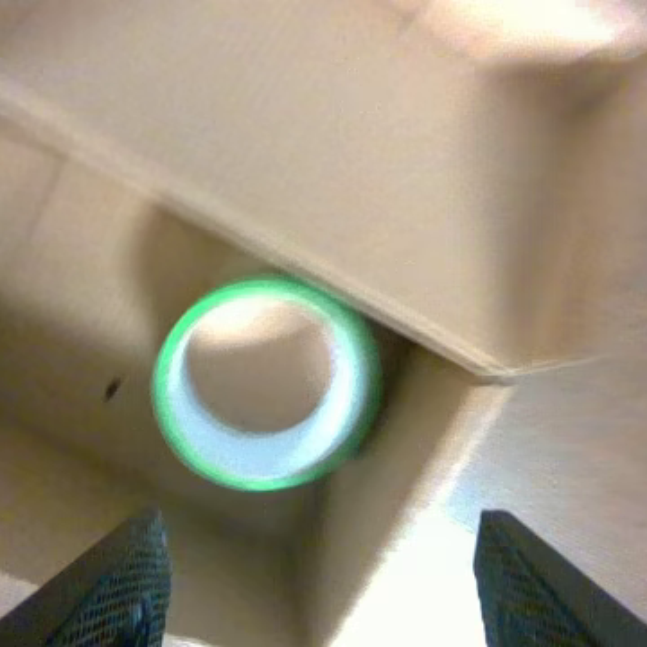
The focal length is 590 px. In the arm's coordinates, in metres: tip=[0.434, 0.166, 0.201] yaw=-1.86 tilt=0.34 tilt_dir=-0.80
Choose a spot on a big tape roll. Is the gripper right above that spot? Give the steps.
Big tape roll: at (265, 385)
Spot straight below the gripper: (259, 335)
Offset right in the image ≈ 0.003 m
Offset up in the image ≈ -0.026 m
Image right, in the arm's axes = (cos(yaw), sin(yaw)) = (cos(-1.86), sin(-1.86)) = (-0.285, -0.958)
Image up, in the arm's axes = (-sin(yaw), cos(yaw)) = (0.958, -0.285)
Move = offset right × image right + offset up × image up = 0.003 × (-0.285, -0.958) + (-0.026) × (0.958, -0.285) = (-0.026, 0.005) m
New position = tip + move = (0.434, 0.166) + (-0.026, 0.005) = (0.408, 0.171) m
Distance to move = √((-0.026)² + 0.005²) = 0.026 m
Lined up (within 0.02 m)? 0.026 ≥ 0.02, so no
